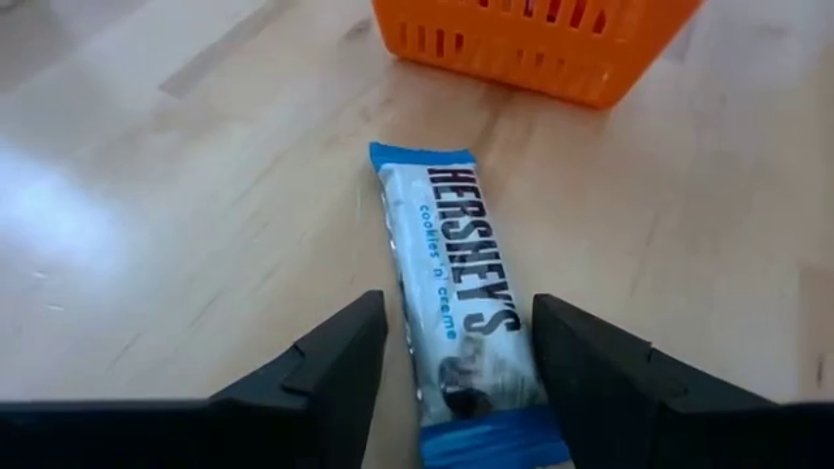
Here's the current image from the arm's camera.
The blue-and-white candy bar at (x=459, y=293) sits 1.4 centimetres from the gripper's fingertips.
